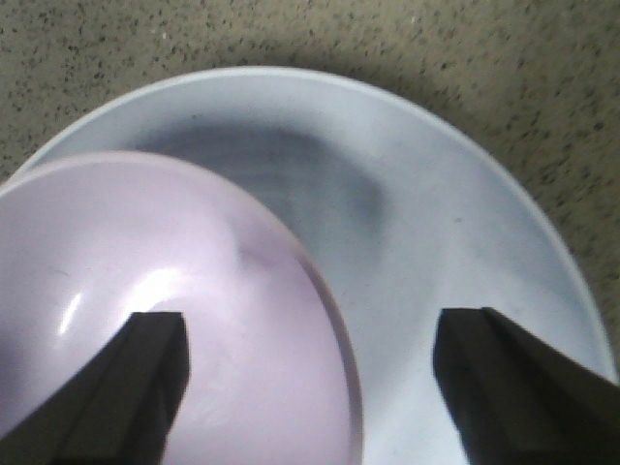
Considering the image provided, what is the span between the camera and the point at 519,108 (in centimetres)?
17.6

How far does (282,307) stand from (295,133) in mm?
60

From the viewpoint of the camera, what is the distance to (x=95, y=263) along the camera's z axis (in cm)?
16.5

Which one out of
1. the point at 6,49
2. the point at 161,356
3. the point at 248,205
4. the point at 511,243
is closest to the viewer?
the point at 161,356

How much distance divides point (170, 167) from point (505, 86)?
0.12 metres

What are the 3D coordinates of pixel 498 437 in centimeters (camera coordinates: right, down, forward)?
(2.8, 3.3, 7.3)

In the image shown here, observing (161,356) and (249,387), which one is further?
(249,387)

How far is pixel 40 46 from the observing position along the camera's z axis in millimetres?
213

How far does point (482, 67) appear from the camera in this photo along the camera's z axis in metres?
0.18

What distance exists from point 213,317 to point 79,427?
0.10 metres

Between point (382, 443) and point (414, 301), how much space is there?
49 mm

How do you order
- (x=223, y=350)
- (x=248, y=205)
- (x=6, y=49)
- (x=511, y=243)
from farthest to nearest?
(x=6, y=49) > (x=223, y=350) > (x=511, y=243) > (x=248, y=205)

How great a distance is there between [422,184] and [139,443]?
114mm

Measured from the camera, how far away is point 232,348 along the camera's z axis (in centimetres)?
17.1

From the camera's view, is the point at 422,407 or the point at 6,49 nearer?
the point at 422,407

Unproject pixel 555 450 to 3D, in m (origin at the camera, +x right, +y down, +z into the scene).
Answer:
(0.034, 0.032, 0.067)

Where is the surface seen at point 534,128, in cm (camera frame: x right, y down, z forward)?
(8.1, -3.2, 17.5)

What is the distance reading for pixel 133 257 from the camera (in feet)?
0.55

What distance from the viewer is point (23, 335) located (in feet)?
0.52

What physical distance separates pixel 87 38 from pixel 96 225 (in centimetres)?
10.1

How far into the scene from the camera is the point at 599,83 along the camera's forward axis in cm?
17.4

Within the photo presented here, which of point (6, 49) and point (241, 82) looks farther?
point (6, 49)

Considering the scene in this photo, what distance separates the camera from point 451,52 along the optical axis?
18.3cm
